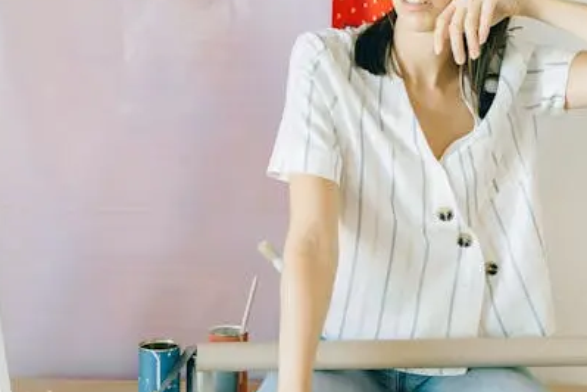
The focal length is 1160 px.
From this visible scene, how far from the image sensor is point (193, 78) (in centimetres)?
177

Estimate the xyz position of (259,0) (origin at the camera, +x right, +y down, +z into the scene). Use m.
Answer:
(-0.05, -0.30, 1.76)

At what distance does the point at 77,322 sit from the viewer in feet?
5.92

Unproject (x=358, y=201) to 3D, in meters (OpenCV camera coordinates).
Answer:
(0.09, 0.01, 1.53)

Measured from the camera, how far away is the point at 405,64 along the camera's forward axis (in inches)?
61.9

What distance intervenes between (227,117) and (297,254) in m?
0.44

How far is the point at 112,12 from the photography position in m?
1.76

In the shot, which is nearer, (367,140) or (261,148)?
(367,140)

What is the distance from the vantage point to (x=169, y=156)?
1.78m

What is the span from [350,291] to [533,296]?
0.24 m

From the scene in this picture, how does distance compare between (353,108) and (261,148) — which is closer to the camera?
(353,108)

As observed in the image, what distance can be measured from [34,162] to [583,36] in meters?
0.83

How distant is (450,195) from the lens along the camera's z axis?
4.98ft

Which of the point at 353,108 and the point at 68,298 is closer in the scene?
the point at 353,108

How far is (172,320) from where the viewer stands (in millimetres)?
1812

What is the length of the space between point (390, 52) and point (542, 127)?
456mm

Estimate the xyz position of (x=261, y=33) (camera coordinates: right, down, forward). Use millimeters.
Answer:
(-49, -248, 1770)

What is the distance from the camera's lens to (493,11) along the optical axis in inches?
55.2

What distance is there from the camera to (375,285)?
5.01 feet

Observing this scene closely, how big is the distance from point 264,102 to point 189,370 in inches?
16.6

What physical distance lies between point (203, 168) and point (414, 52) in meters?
0.41
